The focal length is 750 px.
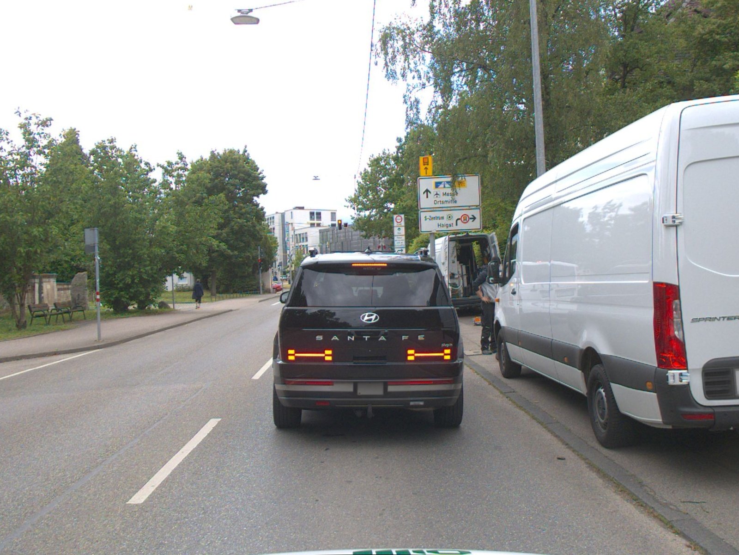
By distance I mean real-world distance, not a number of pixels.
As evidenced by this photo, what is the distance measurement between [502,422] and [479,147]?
14.7 meters

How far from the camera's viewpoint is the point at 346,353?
22.4ft

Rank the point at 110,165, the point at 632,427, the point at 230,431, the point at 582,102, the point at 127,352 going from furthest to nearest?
the point at 110,165 → the point at 582,102 → the point at 127,352 → the point at 230,431 → the point at 632,427

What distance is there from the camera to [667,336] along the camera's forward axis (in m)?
5.19

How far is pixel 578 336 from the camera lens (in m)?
7.14

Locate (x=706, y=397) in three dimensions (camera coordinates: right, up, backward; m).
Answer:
(2.28, -0.77, -5.03)

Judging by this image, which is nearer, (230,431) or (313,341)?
(313,341)

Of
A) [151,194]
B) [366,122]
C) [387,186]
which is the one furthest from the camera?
[387,186]

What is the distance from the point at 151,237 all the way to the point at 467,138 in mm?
16482

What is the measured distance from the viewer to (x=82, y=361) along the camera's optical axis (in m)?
15.8

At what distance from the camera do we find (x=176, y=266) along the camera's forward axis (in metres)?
36.6

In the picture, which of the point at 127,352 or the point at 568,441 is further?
the point at 127,352

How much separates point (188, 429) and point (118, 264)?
27769 millimetres

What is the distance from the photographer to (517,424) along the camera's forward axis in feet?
25.1

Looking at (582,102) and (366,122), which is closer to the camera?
(582,102)

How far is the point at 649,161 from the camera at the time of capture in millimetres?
5540

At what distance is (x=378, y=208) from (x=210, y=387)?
53.7 meters

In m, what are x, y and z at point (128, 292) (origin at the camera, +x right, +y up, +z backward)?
(-10.86, -0.66, -33.62)

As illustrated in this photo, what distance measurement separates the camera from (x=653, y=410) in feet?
18.2

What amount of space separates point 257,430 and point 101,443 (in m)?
1.44

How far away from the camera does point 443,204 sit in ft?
78.9

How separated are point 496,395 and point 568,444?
281cm

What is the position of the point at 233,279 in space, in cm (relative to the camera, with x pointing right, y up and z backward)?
(-1333, -13, -7319)
